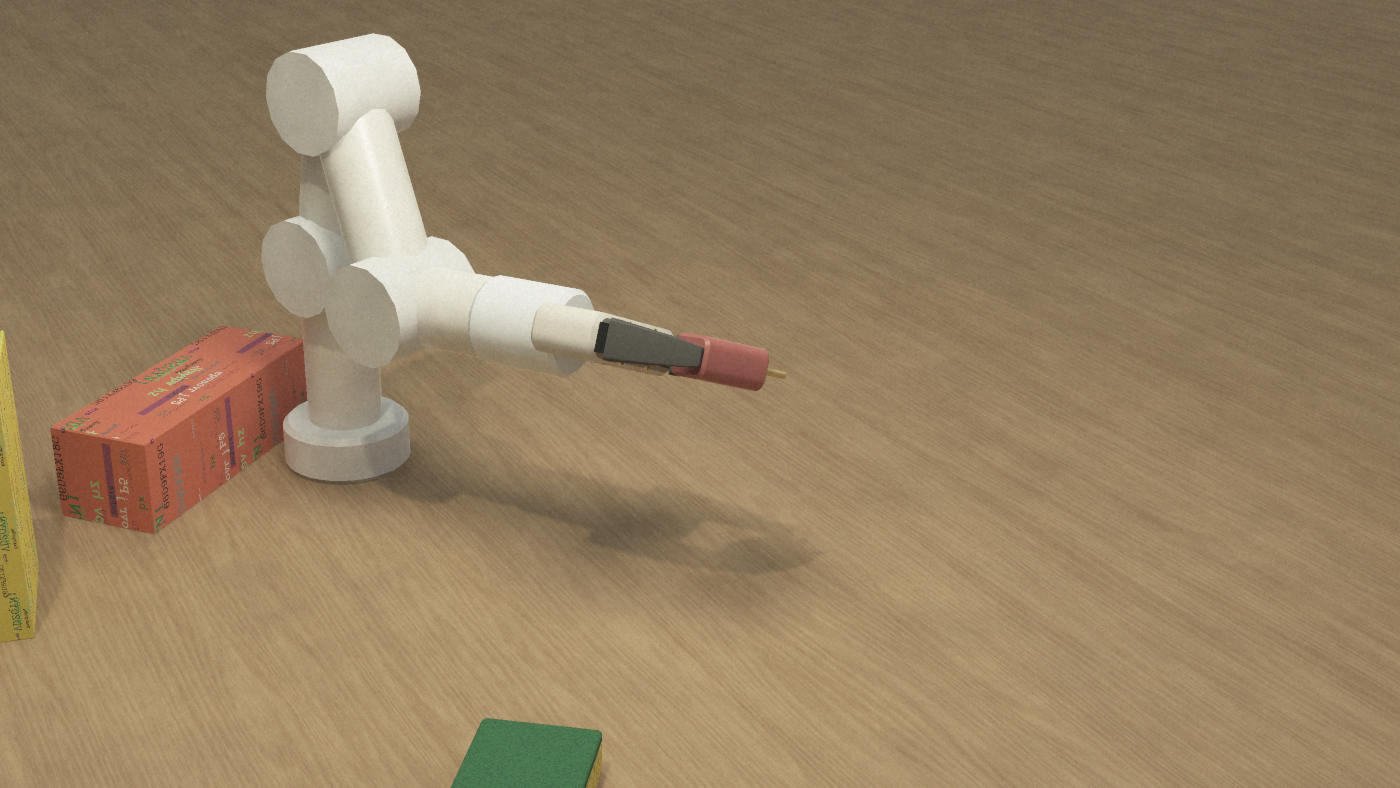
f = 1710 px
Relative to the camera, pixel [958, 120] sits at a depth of eighty-seven inches.
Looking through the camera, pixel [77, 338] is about fifty-eight inches away.
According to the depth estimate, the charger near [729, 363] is thirty-nine inches from the camera.
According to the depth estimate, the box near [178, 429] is forty-six inches from the camera.
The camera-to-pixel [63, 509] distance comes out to forty-six inches.
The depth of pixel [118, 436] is forty-five inches.
